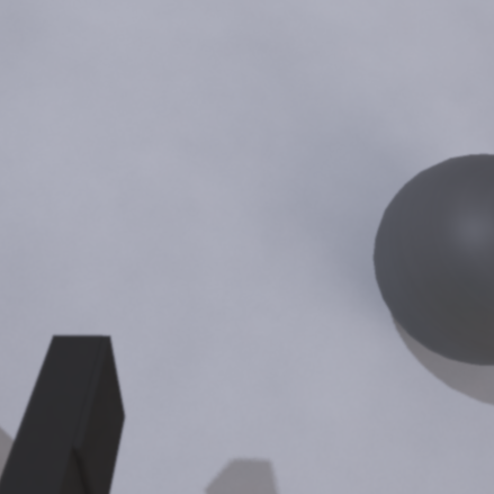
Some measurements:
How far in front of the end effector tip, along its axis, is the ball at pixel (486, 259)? Roughly 1.5 in.
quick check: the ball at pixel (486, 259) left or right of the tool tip Right.
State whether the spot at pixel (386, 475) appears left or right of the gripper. Right.
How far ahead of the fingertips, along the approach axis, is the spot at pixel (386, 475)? Roughly 1.0 in.
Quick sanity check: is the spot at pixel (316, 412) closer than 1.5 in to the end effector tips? No.
